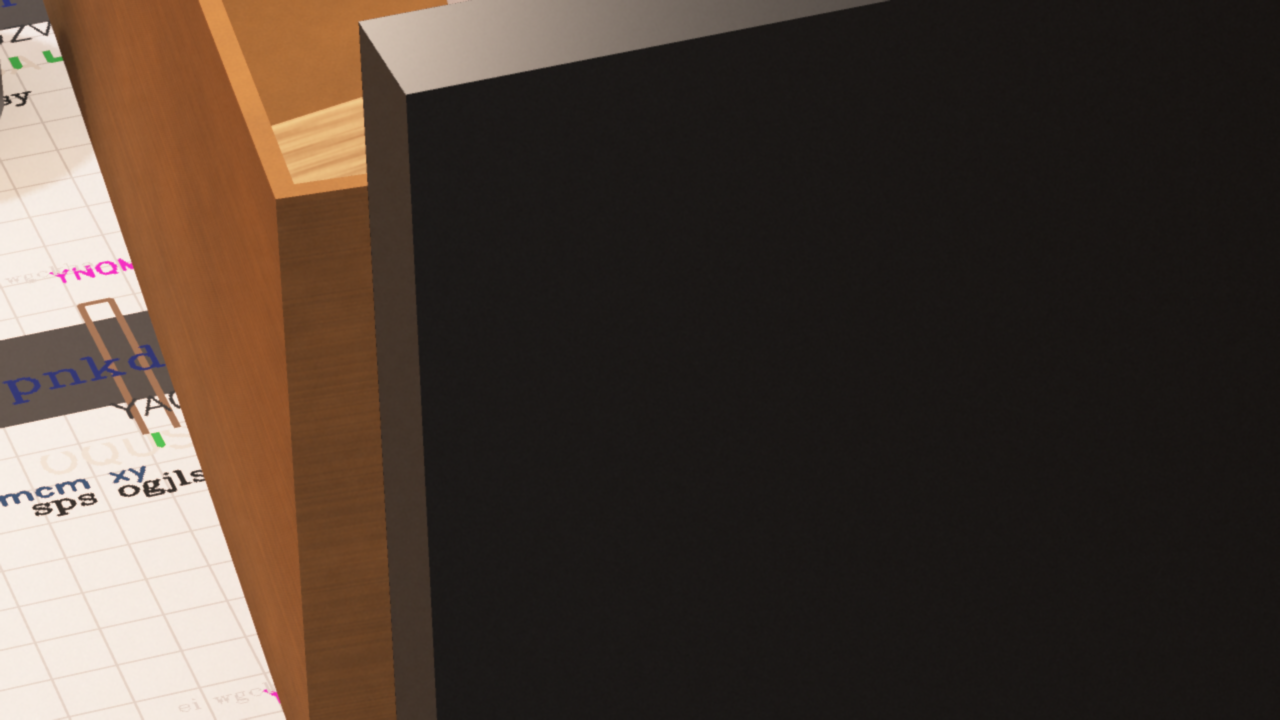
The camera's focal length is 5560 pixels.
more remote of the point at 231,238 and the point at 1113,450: the point at 231,238
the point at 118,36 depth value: 149 centimeters
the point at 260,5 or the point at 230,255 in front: the point at 230,255
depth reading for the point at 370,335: 127 centimeters
